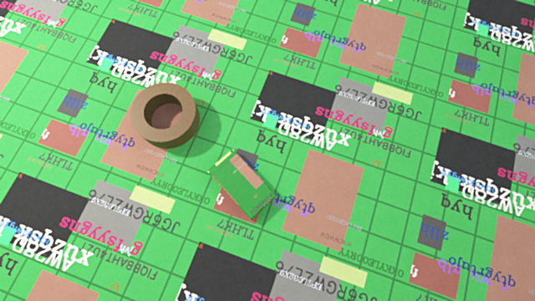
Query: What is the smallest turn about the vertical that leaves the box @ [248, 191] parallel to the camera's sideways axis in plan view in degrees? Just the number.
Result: 47
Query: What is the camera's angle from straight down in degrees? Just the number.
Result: 16
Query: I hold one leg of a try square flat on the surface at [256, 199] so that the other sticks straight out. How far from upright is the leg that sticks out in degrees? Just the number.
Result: 0
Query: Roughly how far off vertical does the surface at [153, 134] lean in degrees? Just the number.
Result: 90
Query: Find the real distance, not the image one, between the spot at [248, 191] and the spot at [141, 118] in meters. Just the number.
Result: 0.106
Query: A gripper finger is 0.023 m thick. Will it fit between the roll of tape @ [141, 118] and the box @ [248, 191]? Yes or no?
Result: yes
